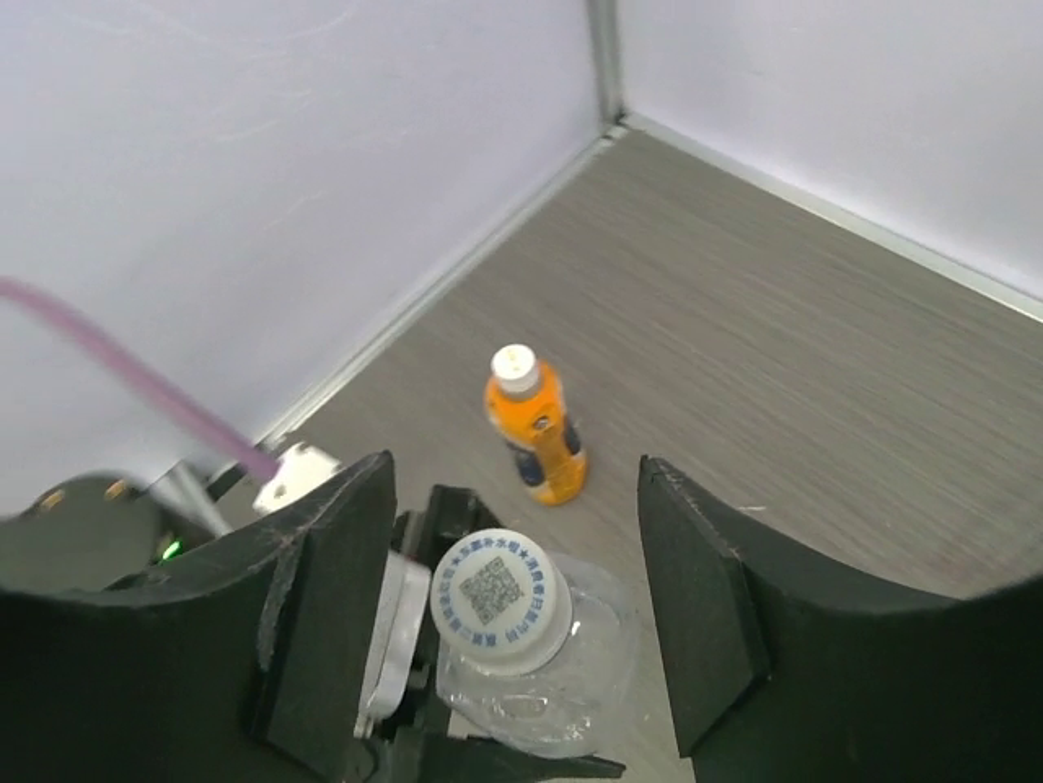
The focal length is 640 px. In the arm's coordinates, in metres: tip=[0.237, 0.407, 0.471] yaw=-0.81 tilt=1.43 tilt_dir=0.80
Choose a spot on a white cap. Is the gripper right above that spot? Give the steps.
White cap: at (501, 602)
Where the gripper would land: (631, 692)
Gap right in the picture ≈ -0.002 m
Gap up in the picture ≈ -0.030 m (measured parallel to the ground, though from here the point appears above the landing spot)
Picture right, in the arm's axes = (cos(yaw), sin(yaw)) = (cos(-0.81), sin(-0.81)) = (0.689, -0.724)
Picture up, in the arm's axes = (-sin(yaw), cos(yaw)) = (0.724, 0.689)
Move = gap right * picture right + gap up * picture up = -0.002 * (0.689, -0.724) + (-0.030) * (0.724, 0.689) = (-0.023, -0.019) m
Target = tip + move = (0.237, 0.407) + (-0.023, -0.019) = (0.214, 0.388) m
Length of the move = sqrt((-0.023)^2 + (-0.019)^2) = 0.030 m
Lined up (within 0.02 m)? 0.030 >= 0.02, so no
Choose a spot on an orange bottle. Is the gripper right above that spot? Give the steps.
Orange bottle: at (523, 390)
Where the gripper would land: (631, 692)
Gap right in the picture ≈ -0.050 m
Gap up in the picture ≈ 0.174 m
Picture right, in the arm's axes = (cos(yaw), sin(yaw)) = (cos(-0.81), sin(-0.81)) = (0.689, -0.724)
Picture up, in the arm's axes = (-sin(yaw), cos(yaw)) = (0.724, 0.689)
Move = gap right * picture right + gap up * picture up = -0.050 * (0.689, -0.724) + 0.174 * (0.724, 0.689) = (0.092, 0.156) m
Target = tip + move = (0.237, 0.407) + (0.092, 0.156) = (0.329, 0.563) m
Length of the move = sqrt(0.092^2 + 0.156^2) = 0.181 m
Lined up (within 0.02 m)? 0.181 >= 0.02, so no
